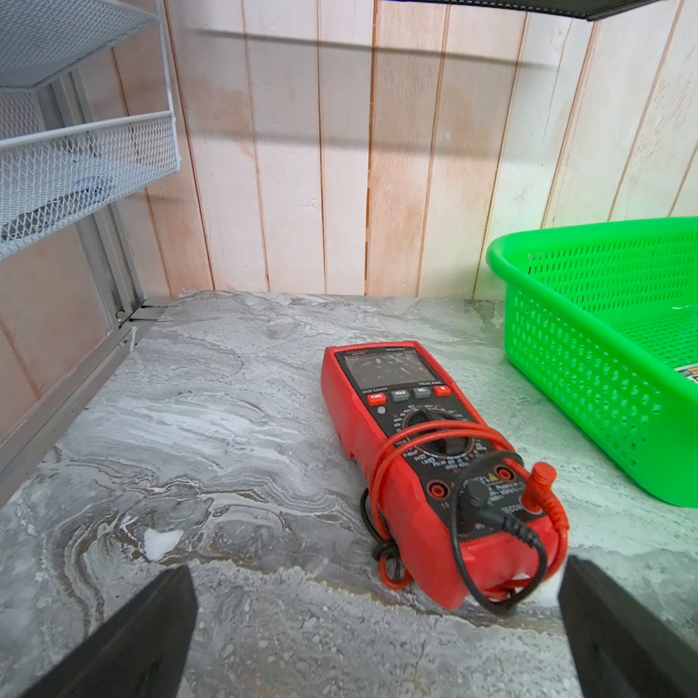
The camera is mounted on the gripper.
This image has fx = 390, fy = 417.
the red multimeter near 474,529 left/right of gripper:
right
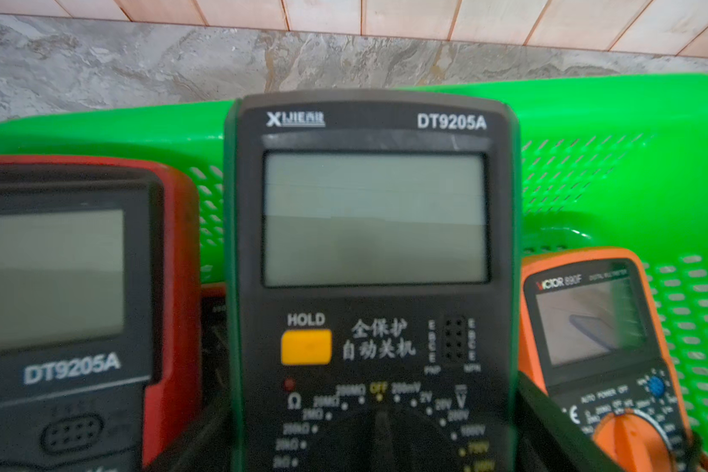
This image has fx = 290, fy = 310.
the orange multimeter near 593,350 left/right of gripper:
right
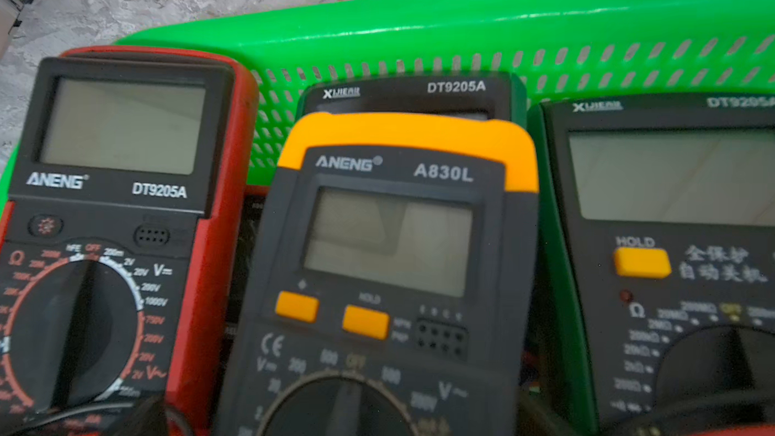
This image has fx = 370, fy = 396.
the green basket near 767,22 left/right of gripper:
right
